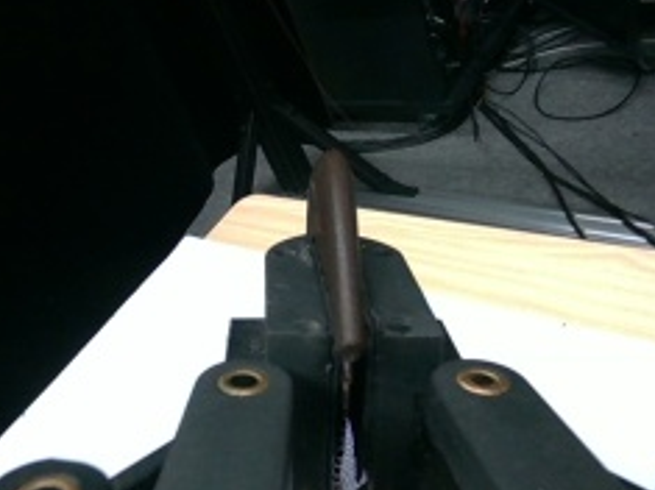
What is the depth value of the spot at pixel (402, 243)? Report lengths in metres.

0.566 metres

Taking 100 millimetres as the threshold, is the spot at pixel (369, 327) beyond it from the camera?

no

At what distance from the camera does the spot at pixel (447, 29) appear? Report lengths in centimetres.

172.5 centimetres

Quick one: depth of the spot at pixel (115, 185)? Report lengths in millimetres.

1422 millimetres

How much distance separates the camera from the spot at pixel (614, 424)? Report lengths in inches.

14.3 inches

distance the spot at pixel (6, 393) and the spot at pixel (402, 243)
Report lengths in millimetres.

1047 millimetres

